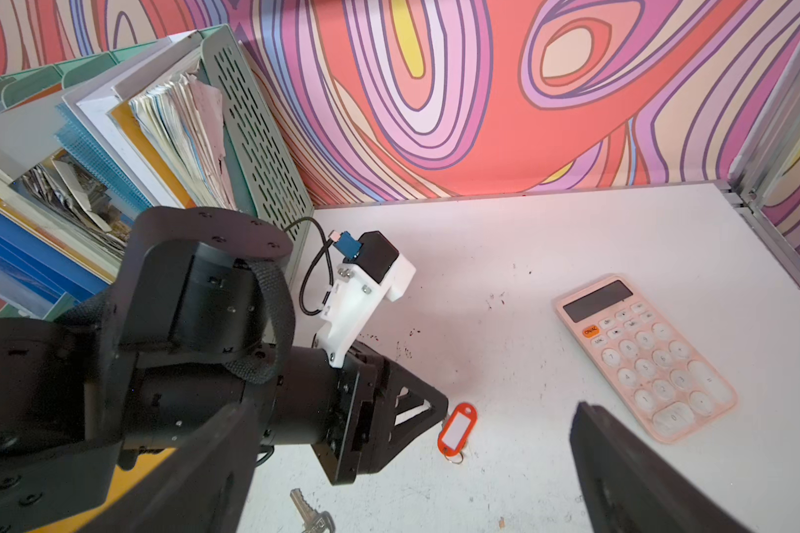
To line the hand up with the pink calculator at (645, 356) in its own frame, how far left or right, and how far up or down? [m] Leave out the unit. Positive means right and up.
(0.217, -0.152)
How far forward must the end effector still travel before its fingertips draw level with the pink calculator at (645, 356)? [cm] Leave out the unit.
17.8
